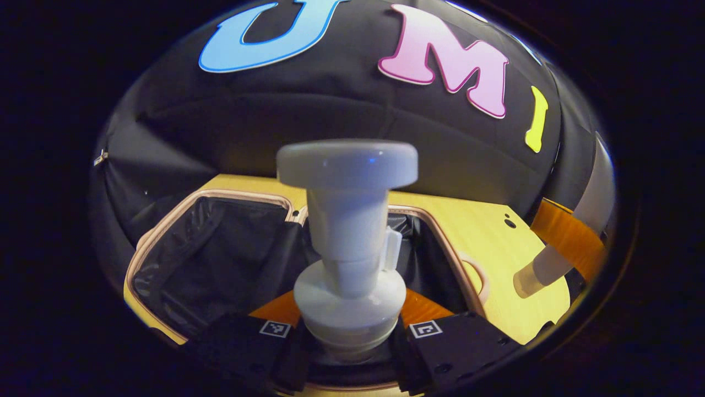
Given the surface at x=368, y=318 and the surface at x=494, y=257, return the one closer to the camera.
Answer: surface at x=368, y=318
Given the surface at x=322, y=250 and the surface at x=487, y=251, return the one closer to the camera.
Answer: surface at x=322, y=250
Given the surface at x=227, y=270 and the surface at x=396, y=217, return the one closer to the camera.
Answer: surface at x=227, y=270
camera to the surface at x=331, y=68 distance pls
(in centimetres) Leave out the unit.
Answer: 23.0
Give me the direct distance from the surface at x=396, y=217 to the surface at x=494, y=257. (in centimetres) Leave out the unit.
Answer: 29.8
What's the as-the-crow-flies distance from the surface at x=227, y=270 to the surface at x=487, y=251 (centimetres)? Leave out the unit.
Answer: 53.6
